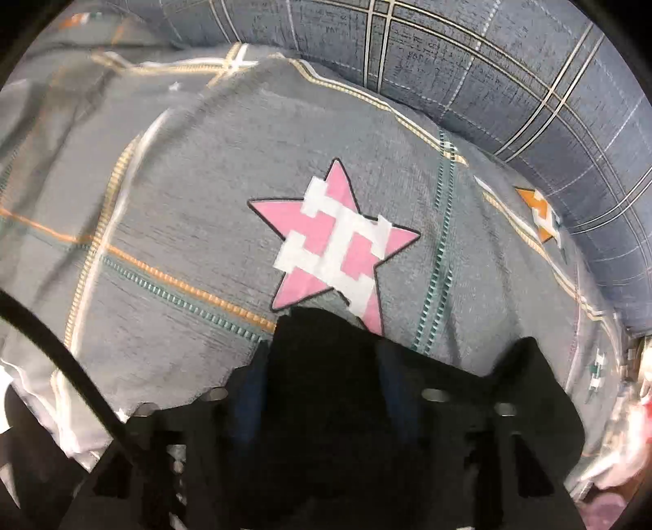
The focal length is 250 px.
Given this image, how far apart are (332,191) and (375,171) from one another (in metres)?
0.036

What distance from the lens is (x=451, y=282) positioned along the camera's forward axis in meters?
0.146

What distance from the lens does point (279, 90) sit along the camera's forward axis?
0.153 metres

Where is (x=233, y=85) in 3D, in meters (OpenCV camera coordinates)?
(-0.069, -0.150, 0.140)

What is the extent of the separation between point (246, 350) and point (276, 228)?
2.69 inches

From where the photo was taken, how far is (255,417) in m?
0.072

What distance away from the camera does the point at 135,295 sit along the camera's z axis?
11.7cm

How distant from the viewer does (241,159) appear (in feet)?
0.458

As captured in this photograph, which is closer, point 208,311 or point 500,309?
point 208,311

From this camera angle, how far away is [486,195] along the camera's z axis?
0.548ft

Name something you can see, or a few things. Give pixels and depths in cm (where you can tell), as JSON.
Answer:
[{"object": "black cable", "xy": [60, 355]}, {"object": "black pants", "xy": [322, 346], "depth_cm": 11.9}]

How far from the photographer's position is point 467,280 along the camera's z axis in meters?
0.149

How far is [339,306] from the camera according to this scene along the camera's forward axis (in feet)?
0.442

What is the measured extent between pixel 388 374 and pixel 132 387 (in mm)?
150

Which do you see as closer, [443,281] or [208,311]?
[208,311]

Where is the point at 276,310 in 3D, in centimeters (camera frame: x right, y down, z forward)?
(-2.4, 1.6, 12.9)

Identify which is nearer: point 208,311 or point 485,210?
point 208,311

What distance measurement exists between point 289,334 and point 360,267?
0.053m
